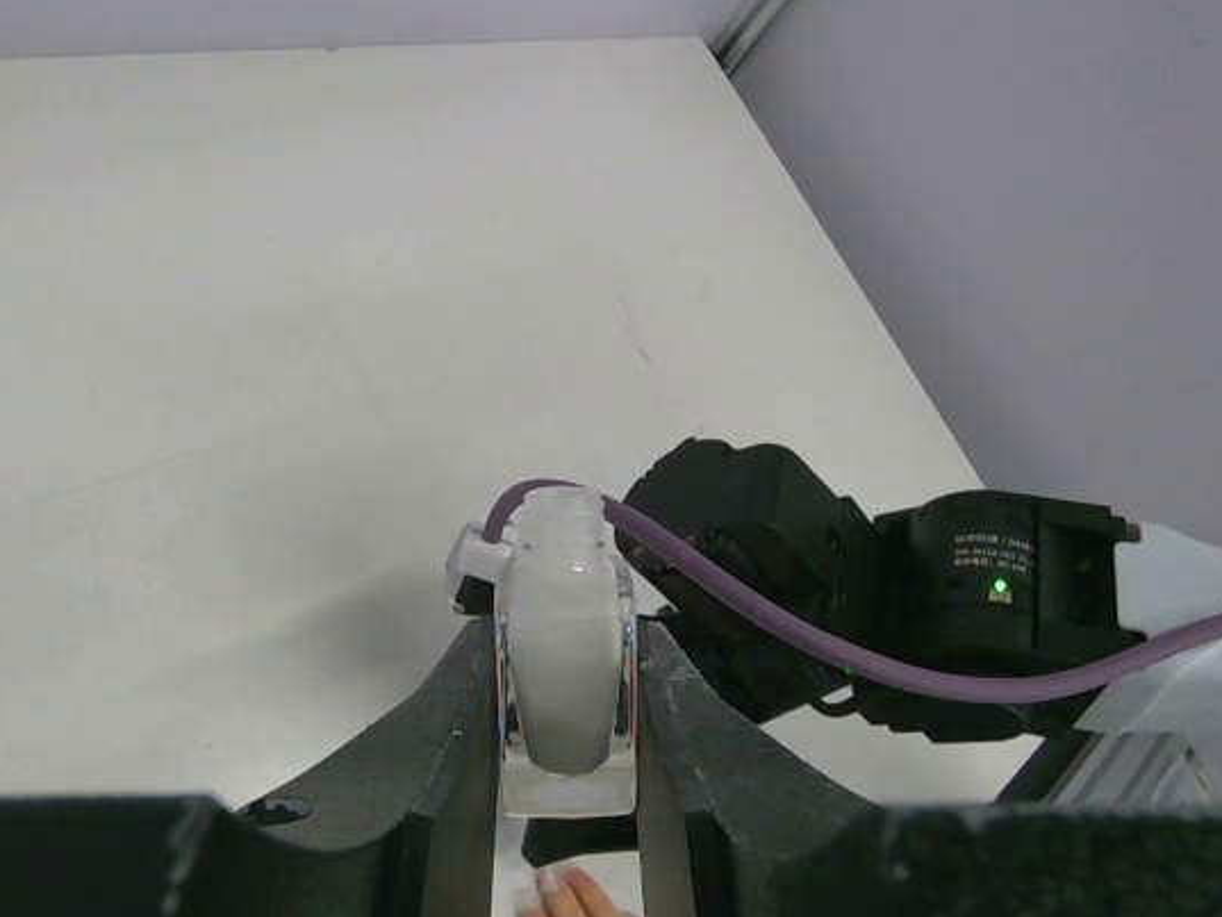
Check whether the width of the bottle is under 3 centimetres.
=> Yep
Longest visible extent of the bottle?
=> 4.9 centimetres
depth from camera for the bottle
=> 12.3 centimetres
